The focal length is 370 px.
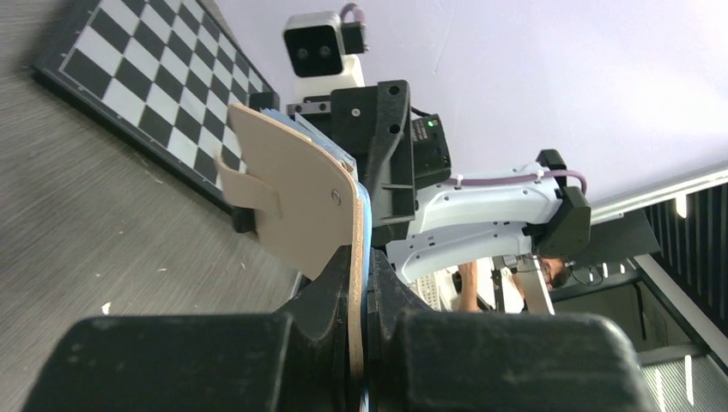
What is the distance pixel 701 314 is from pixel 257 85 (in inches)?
193.18

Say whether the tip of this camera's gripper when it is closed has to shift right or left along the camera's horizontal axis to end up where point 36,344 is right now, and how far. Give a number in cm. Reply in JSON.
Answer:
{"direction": "left", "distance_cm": 21.2}

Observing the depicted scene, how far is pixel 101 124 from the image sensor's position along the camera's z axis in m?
0.339

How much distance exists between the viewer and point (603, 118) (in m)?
0.747

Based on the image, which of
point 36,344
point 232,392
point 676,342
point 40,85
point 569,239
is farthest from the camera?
point 676,342

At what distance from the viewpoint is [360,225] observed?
0.124 m

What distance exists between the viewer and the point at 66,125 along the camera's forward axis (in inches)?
12.24

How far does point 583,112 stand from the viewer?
74.2 centimetres

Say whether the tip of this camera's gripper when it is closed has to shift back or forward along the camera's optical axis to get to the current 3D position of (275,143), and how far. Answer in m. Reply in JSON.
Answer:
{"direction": "forward", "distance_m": 0.022}

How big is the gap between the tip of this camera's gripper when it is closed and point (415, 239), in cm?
37.9

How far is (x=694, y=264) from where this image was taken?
145.20 inches

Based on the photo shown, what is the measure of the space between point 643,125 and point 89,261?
3.074 feet

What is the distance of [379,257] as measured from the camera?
0.126 m

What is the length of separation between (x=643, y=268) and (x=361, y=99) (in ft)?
17.039

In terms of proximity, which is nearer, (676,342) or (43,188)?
(43,188)

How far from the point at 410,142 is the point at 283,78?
530mm

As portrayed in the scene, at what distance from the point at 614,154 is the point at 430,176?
0.637m

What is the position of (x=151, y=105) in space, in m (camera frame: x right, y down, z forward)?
(-0.221, -0.106, 0.383)

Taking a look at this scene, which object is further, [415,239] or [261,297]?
[415,239]

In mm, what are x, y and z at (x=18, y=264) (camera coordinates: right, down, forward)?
(-232, 39, 247)

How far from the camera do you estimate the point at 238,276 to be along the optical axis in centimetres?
45.1

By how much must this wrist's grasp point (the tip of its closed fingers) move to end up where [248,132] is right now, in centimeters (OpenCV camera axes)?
(-5.3, -5.4, 3.0)

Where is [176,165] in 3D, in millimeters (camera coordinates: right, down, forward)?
(-197, -44, 387)

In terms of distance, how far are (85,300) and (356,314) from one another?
28.3 cm

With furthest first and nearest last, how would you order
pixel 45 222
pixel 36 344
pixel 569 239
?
pixel 569 239, pixel 45 222, pixel 36 344

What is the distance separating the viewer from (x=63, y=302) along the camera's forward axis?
0.263 meters
